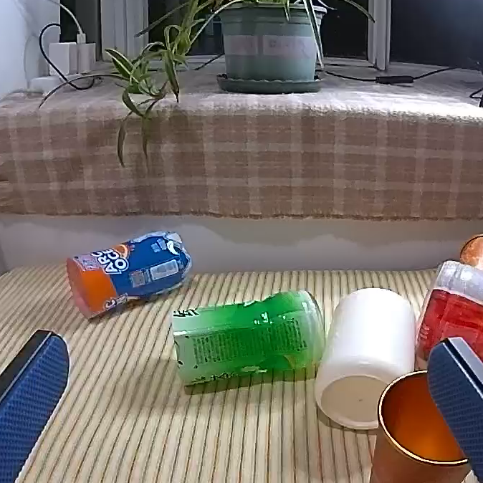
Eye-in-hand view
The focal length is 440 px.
Planning a pinch grasp on the green bottle: how wide is it, in cm? Digits only. -> 5.8
Figure out whether the green bottle or the plant pot is nearer the camera. -> green bottle
The length of the green bottle is what, in cm? Digits only. -> 11.6
how far the white cup near (365, 367) from the green bottle near (246, 349)
Use cm. Digits only. -> 9.5
What distance separates the copper cup near (411, 467) from the camera, in cm? Digits only. -> 18.3
